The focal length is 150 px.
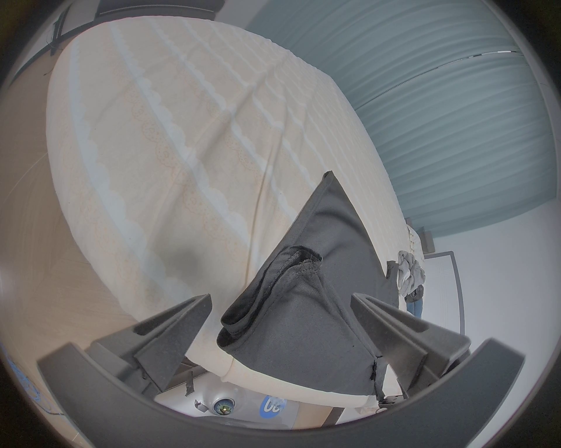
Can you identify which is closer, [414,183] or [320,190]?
[320,190]

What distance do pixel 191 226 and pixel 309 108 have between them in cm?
37.9

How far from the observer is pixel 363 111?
110.4 centimetres

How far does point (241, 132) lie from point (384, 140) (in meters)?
1.620

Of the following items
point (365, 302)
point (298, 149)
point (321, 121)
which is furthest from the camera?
point (321, 121)

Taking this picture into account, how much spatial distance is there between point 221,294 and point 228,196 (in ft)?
0.288

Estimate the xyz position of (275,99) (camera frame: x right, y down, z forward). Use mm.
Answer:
(-8, -229, 227)

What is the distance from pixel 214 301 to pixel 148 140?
5.91 inches

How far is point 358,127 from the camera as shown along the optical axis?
0.704 metres

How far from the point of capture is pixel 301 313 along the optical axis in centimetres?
15.3

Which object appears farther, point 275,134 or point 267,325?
point 275,134

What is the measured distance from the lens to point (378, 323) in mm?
60

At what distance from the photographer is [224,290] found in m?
0.118

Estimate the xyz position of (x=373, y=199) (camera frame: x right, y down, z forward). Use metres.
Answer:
(0.324, -0.089, 0.469)

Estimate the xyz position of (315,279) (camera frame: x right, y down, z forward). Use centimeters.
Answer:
(4.4, 6.7, 17.7)

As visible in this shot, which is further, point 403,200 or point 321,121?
point 403,200

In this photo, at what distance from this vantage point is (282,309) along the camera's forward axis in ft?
0.474

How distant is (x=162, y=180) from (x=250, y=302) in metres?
0.128

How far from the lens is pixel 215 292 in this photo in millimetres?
113

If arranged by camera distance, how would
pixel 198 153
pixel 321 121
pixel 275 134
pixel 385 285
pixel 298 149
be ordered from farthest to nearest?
pixel 385 285
pixel 321 121
pixel 298 149
pixel 275 134
pixel 198 153

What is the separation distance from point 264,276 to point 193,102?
8.09 inches

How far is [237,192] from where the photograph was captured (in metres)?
0.147

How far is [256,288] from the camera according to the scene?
0.433 ft
